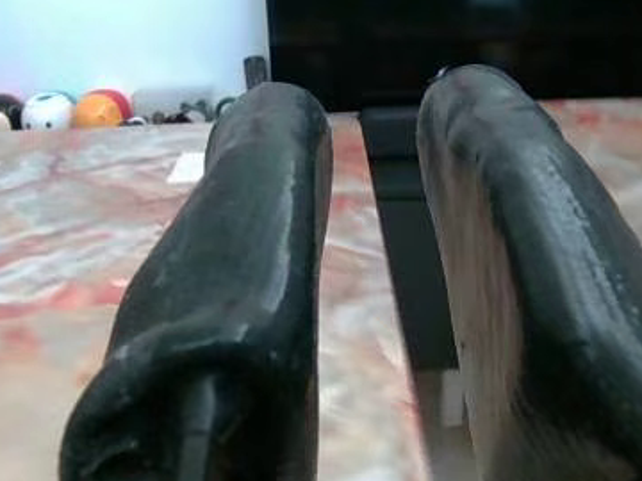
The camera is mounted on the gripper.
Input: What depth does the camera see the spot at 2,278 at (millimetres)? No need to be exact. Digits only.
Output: 517
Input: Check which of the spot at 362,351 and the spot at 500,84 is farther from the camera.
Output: spot at 362,351
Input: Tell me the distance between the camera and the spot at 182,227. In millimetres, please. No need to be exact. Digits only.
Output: 78
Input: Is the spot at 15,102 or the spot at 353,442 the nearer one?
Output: spot at 353,442
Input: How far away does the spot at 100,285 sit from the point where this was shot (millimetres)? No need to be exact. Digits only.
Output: 488
